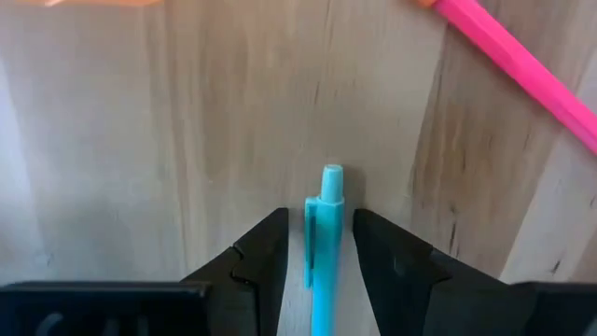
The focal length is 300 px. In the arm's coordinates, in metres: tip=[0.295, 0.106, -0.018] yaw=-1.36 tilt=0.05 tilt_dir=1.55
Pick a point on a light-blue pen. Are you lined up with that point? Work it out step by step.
Light-blue pen: at (324, 244)
Spot straight below the gripper: (328, 223)
Offset right in the picture ~ -0.002 m
Offset up in the picture ~ -0.004 m
Picture right, in the arm's axes = (cos(yaw), sin(yaw)) = (cos(-1.36), sin(-1.36)) = (0.209, -0.978)
Picture up, in the arm's axes = (-sin(yaw), cos(yaw)) = (0.978, 0.209)
Move = offset right * picture right + offset up * picture up = -0.002 * (0.209, -0.978) + (-0.004) * (0.978, 0.209) = (-0.004, 0.001) m
Goal = tip + move = (0.295, 0.106) + (-0.004, 0.001) = (0.291, 0.107) m
Length of the move = sqrt((-0.004)**2 + 0.001**2) = 0.004 m
Lined up (within 0.02 m)? 0.004 < 0.02, so yes
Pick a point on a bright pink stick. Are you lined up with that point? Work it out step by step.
Bright pink stick: at (518, 69)
Spot straight below the gripper: (328, 223)
Offset right in the picture ~ 0.050 m
Offset up in the picture ~ 0.053 m
Picture right, in the arm's axes = (cos(yaw), sin(yaw)) = (cos(-1.36), sin(-1.36)) = (0.209, -0.978)
Picture up, in the arm's axes = (-sin(yaw), cos(yaw)) = (0.978, 0.209)
Move = offset right * picture right + offset up * picture up = 0.050 * (0.209, -0.978) + 0.053 * (0.978, 0.209) = (0.062, -0.038) m
Goal = tip + move = (0.295, 0.106) + (0.062, -0.038) = (0.357, 0.068) m
Length of the move = sqrt(0.062**2 + (-0.038)**2) = 0.073 m
Lined up (within 0.02 m)? 0.073 >= 0.02, so no
